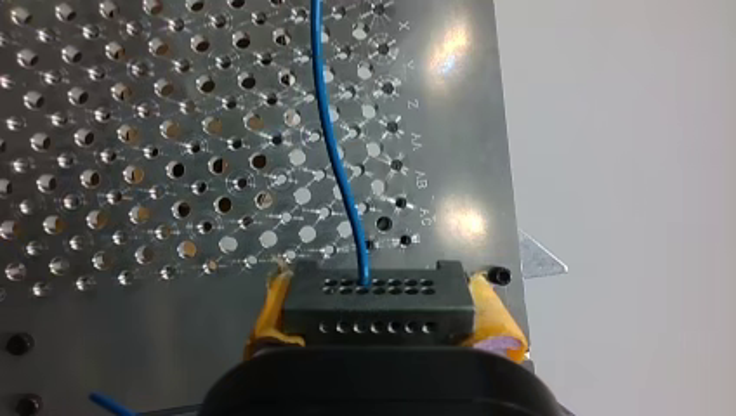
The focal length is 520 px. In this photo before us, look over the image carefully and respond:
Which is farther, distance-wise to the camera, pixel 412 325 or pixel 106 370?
pixel 106 370

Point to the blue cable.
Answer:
(335, 165)

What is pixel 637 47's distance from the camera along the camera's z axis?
0.30 meters

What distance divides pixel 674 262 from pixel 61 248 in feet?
1.10

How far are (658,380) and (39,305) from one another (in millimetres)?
345

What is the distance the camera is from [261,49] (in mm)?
262

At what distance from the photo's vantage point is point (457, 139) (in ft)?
0.91

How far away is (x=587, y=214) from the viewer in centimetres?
30.5

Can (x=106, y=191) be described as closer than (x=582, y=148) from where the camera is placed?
Yes

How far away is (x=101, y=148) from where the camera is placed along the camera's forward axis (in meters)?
0.25

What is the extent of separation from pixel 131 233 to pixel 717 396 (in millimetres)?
356

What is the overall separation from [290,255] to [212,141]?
2.72 inches

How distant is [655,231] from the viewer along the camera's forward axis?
1.018 feet

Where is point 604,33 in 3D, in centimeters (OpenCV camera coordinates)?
(13.3, -10.7, 29.7)

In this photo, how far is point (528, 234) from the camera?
301 mm

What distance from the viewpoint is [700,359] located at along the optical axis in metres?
0.32

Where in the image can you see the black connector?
(374, 300)

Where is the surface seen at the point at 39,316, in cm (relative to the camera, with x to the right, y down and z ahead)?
(-16.0, 4.5, 25.3)
